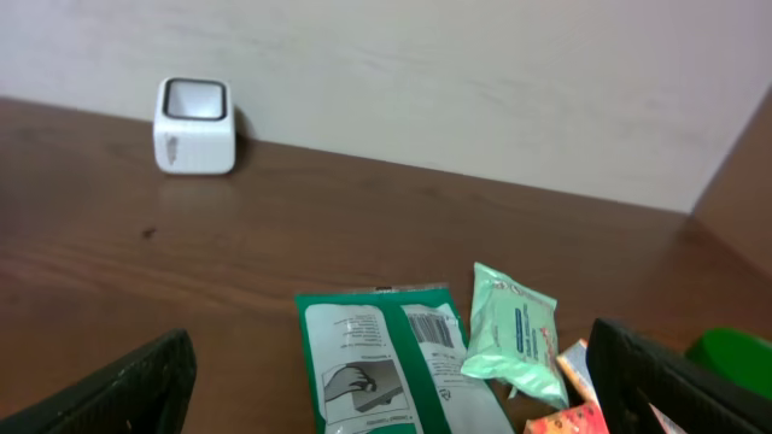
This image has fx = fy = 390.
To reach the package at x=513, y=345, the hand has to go right.
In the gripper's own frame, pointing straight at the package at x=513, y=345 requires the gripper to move down.
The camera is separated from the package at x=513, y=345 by 28.0 centimeters.
